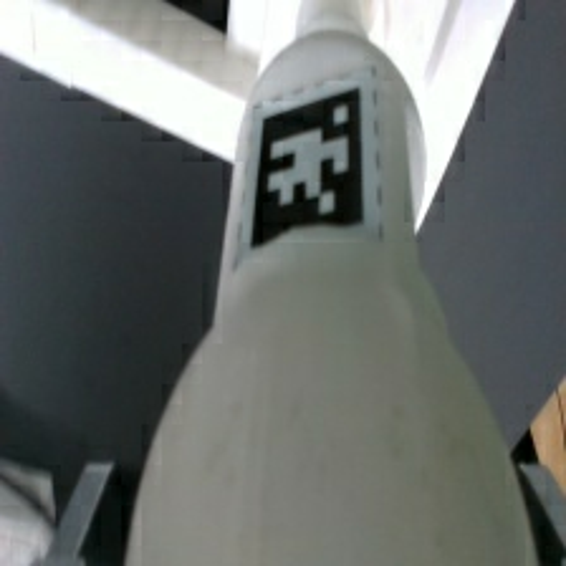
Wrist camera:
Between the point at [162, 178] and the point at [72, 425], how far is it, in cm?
Going straight from the point at [72, 425] to the point at [162, 178] covers 18.0 centimeters.

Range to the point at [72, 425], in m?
The point at [72, 425] is at a depth of 0.335 meters.

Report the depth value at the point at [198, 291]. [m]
The estimated depth of the point at [198, 291] from the camera is 0.269 meters.

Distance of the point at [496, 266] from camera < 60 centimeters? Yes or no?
yes

